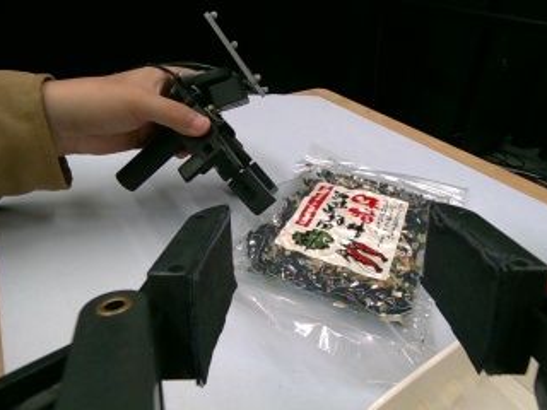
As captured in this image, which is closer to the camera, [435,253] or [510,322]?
[510,322]

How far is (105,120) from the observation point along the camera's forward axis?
1.029 ft

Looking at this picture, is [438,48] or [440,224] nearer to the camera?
[440,224]

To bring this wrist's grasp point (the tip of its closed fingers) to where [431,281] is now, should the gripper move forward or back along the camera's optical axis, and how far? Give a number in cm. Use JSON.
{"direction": "back", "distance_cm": 1.8}

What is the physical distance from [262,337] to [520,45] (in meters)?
1.740

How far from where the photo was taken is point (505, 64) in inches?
57.05

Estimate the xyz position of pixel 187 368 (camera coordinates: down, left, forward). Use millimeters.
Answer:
(32, 17, 74)

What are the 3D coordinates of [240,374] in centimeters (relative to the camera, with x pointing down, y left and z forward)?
(11.1, 2.1, 24.3)

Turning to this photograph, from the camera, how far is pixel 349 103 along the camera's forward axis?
2.311 ft

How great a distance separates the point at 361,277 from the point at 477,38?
1.437m

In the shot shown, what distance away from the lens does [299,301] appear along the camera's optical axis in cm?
28.1

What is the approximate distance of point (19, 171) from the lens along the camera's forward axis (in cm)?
31.6

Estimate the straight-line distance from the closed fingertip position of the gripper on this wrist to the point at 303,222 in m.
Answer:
0.235

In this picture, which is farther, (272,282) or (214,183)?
(214,183)

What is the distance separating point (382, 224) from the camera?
343 mm

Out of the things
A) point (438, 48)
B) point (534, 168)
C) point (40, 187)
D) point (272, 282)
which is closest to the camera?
point (272, 282)

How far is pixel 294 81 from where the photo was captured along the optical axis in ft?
4.896

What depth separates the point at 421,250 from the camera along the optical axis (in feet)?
1.057

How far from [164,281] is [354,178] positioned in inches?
14.45

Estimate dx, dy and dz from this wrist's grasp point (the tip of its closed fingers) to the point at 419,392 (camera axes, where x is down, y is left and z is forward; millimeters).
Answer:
(92, -60, 78)

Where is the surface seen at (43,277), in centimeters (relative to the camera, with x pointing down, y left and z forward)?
(6.0, 18.8, 31.7)

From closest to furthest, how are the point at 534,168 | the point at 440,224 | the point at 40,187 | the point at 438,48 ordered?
the point at 440,224
the point at 40,187
the point at 438,48
the point at 534,168

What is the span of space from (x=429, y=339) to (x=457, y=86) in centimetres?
150.3

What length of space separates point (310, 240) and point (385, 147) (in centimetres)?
25.0

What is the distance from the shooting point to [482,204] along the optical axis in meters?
0.398

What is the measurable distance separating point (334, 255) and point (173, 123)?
17.4cm

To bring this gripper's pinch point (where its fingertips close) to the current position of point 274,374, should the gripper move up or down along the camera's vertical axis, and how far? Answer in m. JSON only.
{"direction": "down", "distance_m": 0.104}
